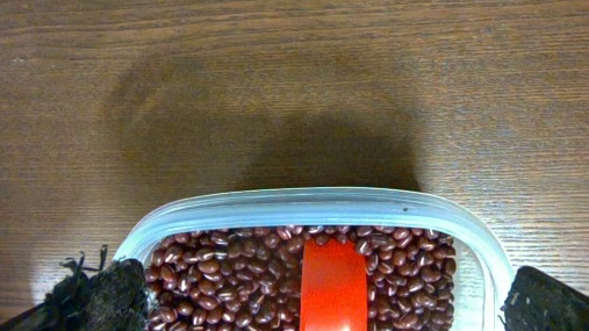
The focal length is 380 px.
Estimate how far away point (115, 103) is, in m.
0.211
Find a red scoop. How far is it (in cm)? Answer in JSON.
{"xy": [333, 276], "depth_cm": 16.1}
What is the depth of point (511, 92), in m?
0.197
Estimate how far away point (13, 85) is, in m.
0.212
